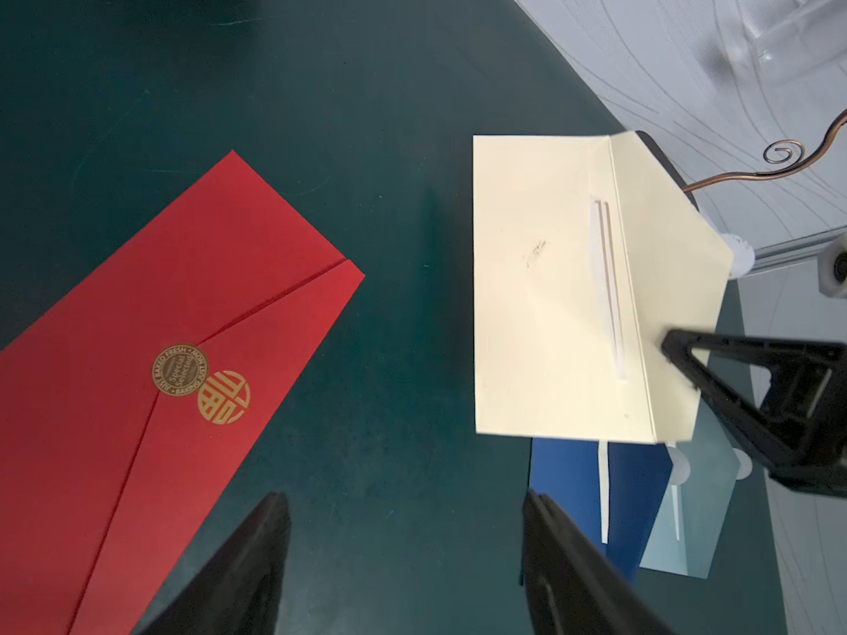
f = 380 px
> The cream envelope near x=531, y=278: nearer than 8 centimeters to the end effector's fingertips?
Nope
